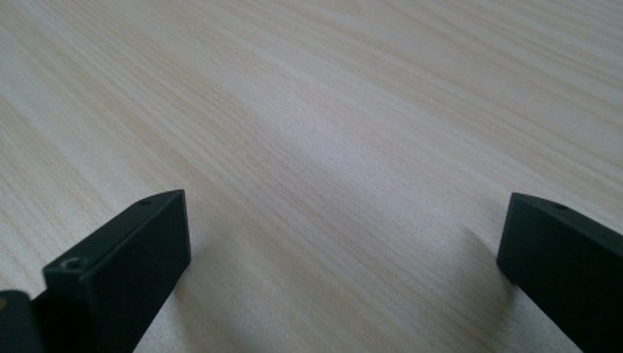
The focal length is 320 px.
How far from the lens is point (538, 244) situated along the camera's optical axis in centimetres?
6.8

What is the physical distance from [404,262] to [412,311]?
0.014 meters

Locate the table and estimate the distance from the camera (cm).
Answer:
[331,133], 11.7 cm

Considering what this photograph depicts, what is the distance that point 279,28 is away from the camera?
14.4cm

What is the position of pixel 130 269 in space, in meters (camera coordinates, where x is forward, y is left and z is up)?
(0.060, 0.034, -0.018)

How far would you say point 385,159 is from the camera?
11.2 centimetres

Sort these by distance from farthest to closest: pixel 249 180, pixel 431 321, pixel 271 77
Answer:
pixel 271 77 > pixel 249 180 > pixel 431 321

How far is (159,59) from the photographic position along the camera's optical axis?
0.134 m

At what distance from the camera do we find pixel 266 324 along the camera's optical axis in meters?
0.088

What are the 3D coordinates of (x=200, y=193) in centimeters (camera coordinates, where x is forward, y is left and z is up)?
(10.6, 3.7, -0.6)

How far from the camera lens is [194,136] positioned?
4.60 inches

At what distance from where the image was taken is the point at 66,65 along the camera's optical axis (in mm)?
133

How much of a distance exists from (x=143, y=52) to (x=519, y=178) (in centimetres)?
15.6

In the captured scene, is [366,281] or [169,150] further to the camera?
[169,150]

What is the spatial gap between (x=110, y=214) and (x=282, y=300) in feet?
0.204

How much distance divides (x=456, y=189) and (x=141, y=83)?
0.414 ft

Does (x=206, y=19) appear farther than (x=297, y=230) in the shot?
Yes

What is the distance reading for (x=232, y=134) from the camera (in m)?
0.117
